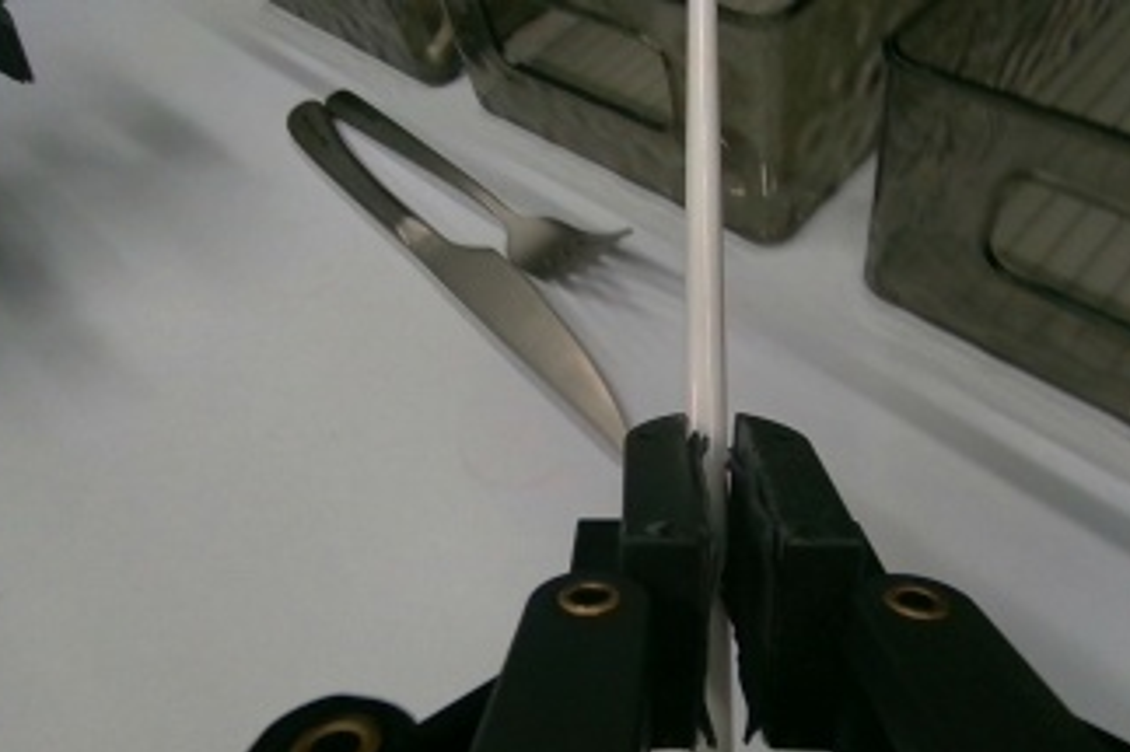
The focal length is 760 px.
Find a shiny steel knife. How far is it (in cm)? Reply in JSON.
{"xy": [477, 271], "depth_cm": 25.3}
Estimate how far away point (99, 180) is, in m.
0.329
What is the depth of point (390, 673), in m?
0.189
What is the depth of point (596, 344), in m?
0.230
